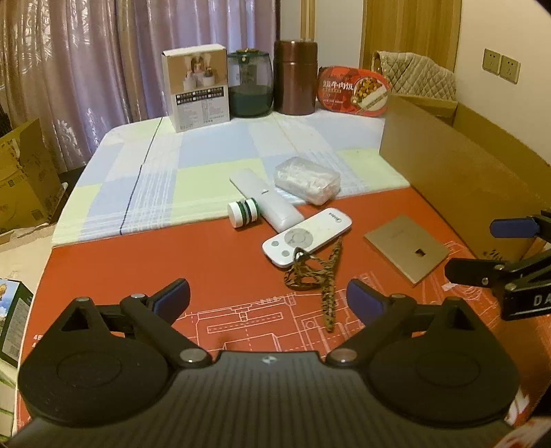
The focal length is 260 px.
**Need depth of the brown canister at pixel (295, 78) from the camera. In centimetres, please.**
54.7 centimetres

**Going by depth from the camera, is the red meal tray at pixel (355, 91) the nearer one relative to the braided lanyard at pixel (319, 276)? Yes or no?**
No

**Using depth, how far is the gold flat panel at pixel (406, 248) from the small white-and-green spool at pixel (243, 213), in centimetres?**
20.0 centimetres

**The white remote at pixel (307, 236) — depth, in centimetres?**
28.4 centimetres

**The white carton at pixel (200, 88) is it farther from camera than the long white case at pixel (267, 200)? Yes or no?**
Yes

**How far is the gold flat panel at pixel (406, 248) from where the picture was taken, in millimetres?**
274 millimetres

